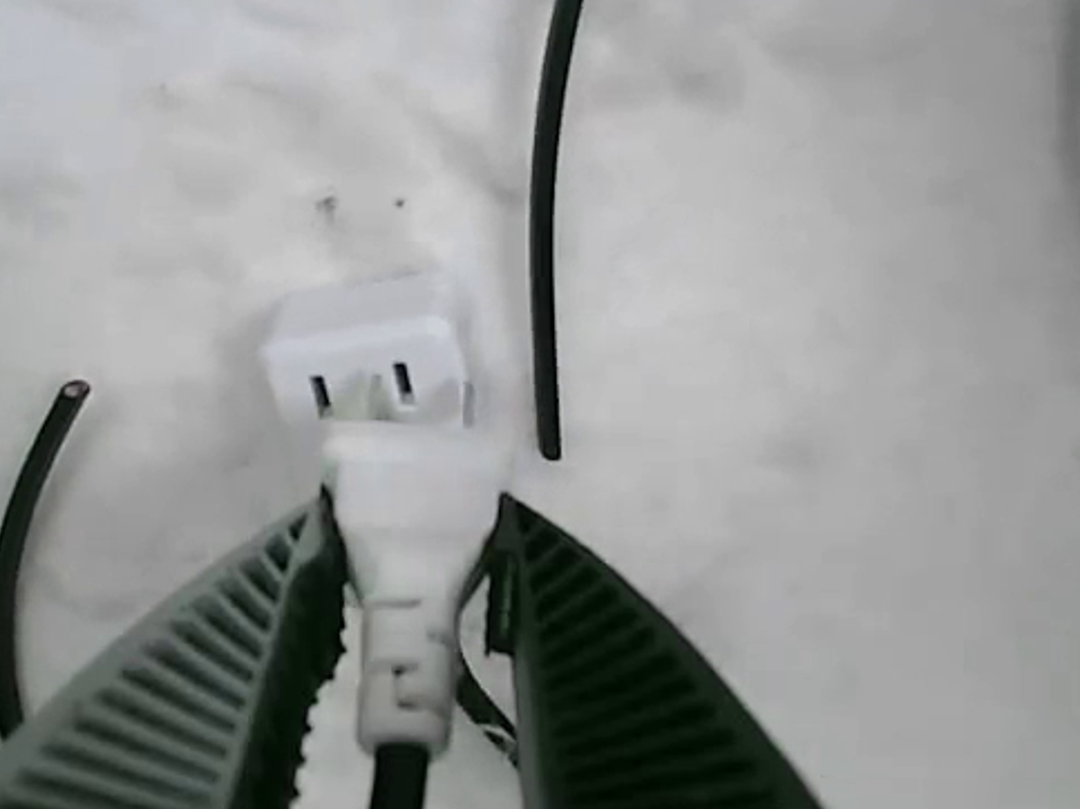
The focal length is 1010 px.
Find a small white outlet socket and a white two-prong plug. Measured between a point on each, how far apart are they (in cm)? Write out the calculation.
Small white outlet socket: pixel (365, 356), depth ≈ 16.0 cm
White two-prong plug: pixel (399, 486), depth ≈ 12.5 cm
Gap in the image plane ≈ 1.7 cm
Depth gap = 16.0 - 12.5 = 3.5 cm
Distance = √(gap in the image plane² + depth gap²) = √(1.7² + 3.5²) = 3.9 cm
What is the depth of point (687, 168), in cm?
16.3
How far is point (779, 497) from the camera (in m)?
0.19
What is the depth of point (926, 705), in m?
0.20
